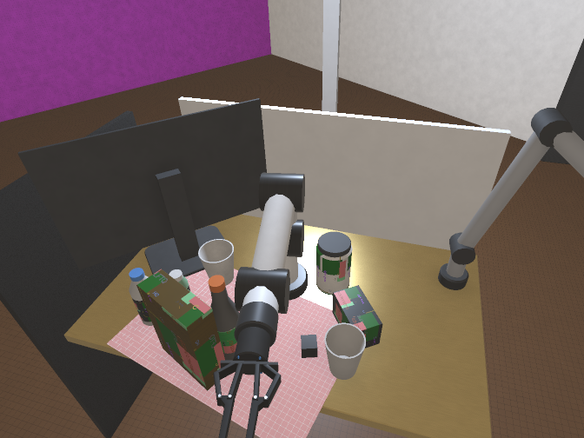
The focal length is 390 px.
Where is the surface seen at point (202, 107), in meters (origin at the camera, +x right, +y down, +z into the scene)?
(-0.277, -0.347, 1.220)

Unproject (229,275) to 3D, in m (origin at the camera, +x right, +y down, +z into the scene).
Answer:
(-0.162, 0.148, 1.017)

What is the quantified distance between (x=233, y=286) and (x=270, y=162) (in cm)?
44.0

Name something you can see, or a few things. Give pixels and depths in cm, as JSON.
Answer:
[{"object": "cube", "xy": [308, 346], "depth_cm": 83.8}, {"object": "jar", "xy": [333, 262], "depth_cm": 91.2}, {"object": "box", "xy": [357, 313], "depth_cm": 85.4}, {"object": "cup", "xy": [344, 346], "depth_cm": 83.6}]

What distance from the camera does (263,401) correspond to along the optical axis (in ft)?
1.83

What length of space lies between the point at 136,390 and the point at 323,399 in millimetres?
937

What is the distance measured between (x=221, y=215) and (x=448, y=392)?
713 millimetres

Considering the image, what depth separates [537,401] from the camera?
135.5cm

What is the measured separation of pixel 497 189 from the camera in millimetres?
817

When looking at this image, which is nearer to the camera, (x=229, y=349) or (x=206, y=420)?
(x=229, y=349)

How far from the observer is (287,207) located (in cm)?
84.4

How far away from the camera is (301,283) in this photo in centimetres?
97.9

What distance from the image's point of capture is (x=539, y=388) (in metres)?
1.39

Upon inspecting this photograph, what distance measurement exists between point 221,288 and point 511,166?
0.63 m

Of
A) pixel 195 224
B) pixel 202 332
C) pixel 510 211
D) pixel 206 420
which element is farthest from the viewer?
pixel 510 211

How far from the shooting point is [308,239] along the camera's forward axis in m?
1.17

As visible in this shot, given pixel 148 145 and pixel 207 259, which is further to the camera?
pixel 207 259

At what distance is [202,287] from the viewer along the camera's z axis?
1030 mm
